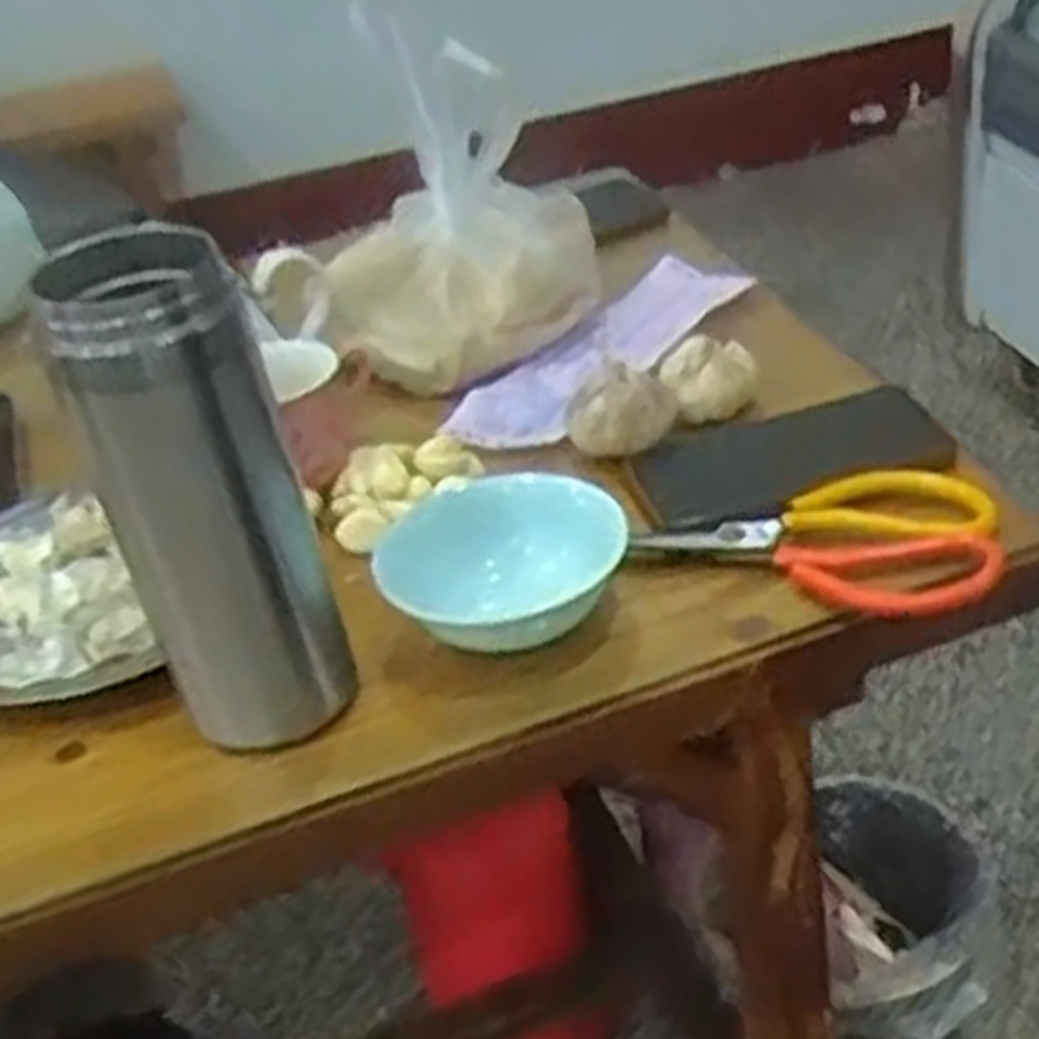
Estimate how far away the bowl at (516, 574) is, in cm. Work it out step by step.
Endpoints: (370, 557), (625, 557)
Physical size ≈ 12.0 cm
Apparent size = 625 − 370 = 255 px
Focal length ≈ 1500 px
Depth = focal length × physical size / apparent size = 1500 × 12.0 / 255 = 70.6 cm
